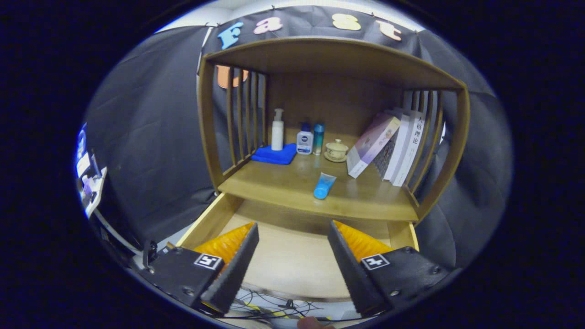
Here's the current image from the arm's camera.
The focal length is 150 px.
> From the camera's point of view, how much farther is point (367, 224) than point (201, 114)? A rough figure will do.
About 5 inches
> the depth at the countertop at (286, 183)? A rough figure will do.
About 15 inches
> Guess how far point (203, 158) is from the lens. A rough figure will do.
About 44 inches
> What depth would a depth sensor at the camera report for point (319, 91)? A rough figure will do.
About 18 inches
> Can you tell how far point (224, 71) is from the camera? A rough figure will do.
About 28 inches
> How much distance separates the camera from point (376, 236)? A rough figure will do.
About 13 inches
